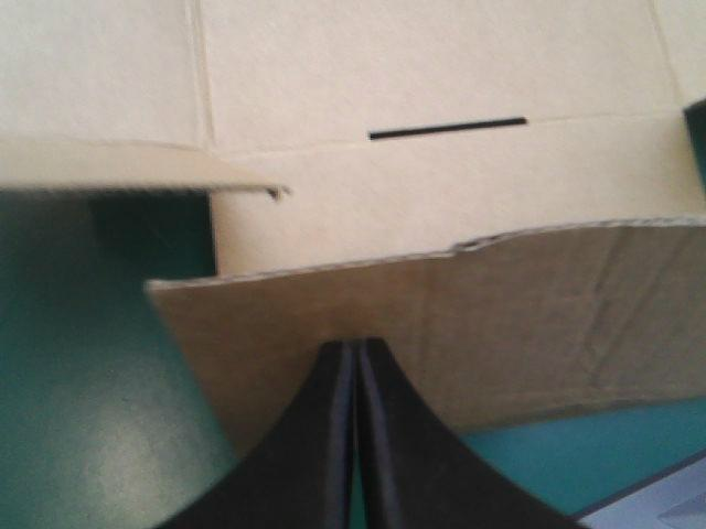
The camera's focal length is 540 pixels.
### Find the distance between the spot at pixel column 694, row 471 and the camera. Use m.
Around 0.185 m.

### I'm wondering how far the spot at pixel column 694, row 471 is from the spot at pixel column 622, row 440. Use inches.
Roughly 1.0 in.

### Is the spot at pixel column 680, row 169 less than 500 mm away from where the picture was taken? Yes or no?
Yes.

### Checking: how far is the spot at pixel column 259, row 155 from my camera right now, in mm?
I'd estimate 183 mm.

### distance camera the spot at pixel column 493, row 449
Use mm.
188 mm.

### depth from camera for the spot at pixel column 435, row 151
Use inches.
It's roughly 7.4 in from the lens.

